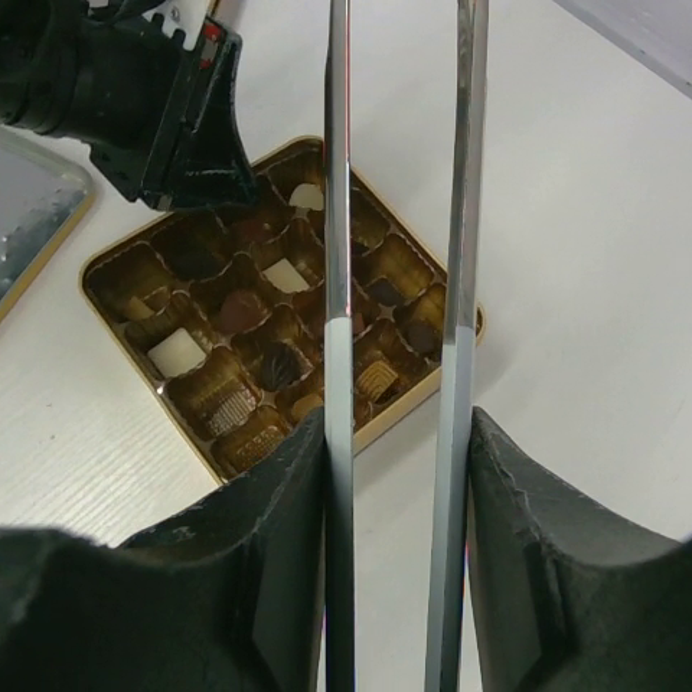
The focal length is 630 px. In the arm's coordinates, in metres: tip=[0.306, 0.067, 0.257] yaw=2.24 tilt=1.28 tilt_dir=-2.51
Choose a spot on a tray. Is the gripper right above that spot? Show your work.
Tray: at (215, 325)
Spot straight below the gripper: (354, 531)
Gap right in the image ≈ -0.088 m
Gap up in the image ≈ 0.114 m
Image right, in the arm's axes = (cos(yaw), sin(yaw)) = (cos(2.24), sin(2.24)) = (-0.620, 0.784)
Image up, in the arm's axes = (-sin(yaw), cos(yaw)) = (-0.784, -0.620)
Move = gap right × image right + gap up × image up = -0.088 × (-0.620, 0.784) + 0.114 × (-0.784, -0.620) = (-0.035, -0.140) m
Goal = tip + move = (0.306, 0.067) + (-0.035, -0.140) = (0.271, -0.073) m
Distance to move = √((-0.035)² + (-0.140)²) = 0.144 m
Lined up (within 0.02 m)? 0.144 ≥ 0.02, so no
